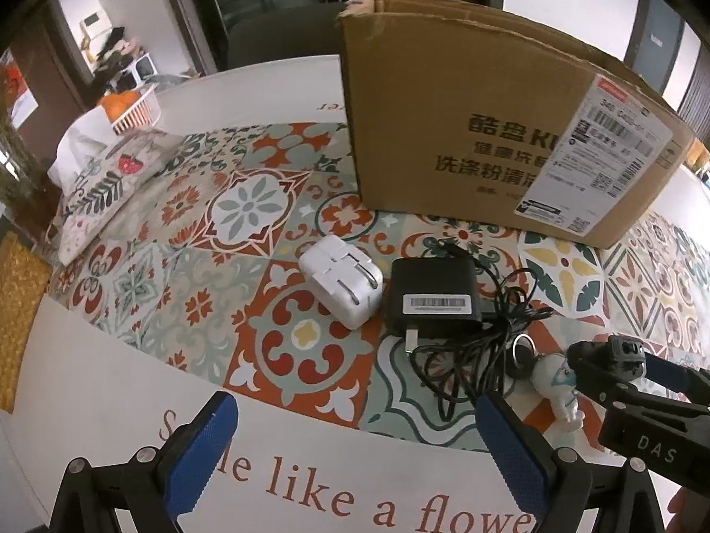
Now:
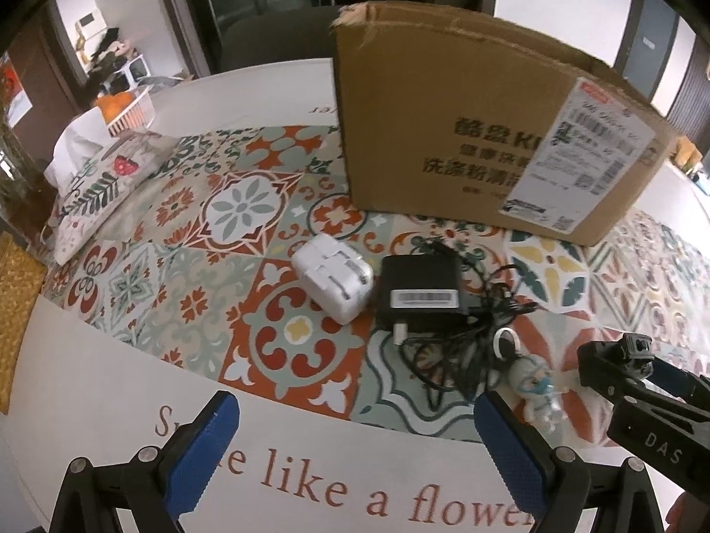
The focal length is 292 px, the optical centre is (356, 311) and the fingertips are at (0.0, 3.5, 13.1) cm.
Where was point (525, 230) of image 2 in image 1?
[540, 232]
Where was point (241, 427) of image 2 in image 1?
[240, 429]
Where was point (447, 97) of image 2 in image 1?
[461, 92]
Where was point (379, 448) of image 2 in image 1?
[387, 457]
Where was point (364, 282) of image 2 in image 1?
[374, 286]
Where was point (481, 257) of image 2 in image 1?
[495, 260]
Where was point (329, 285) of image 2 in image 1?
[338, 289]
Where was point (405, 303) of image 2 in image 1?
[417, 309]
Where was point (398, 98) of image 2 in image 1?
[409, 92]
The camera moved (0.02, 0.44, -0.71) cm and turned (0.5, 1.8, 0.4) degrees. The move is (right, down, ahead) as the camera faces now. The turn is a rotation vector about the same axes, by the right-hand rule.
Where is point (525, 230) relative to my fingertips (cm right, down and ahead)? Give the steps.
Match in image 1: (540, 232)
Lens distortion: too large to triangulate
Depth by eye: about 21.0 cm
Right of the camera: about 14.3 cm
Down from the camera: about -6.8 cm
From the fingertips = (right, down, depth) - fingertips = (14.3, -6.8, 21.0) - (0.0, 3.5, 13.1) = (14.3, -10.3, 7.9) cm
Is that point where the fingertips would close? no
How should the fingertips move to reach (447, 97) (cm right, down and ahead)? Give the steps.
Match in image 1: (461, 92)
Lens distortion: too large to triangulate
Depth by eye: about 12.1 cm
Right of the camera: about 4.9 cm
Down from the camera: about -11.6 cm
From the fingertips = (right, down, depth) - fingertips = (4.9, -11.6, 12.1) - (0.0, 3.5, 13.1) = (4.9, -15.1, -1.0) cm
Is that point where the fingertips would close? no
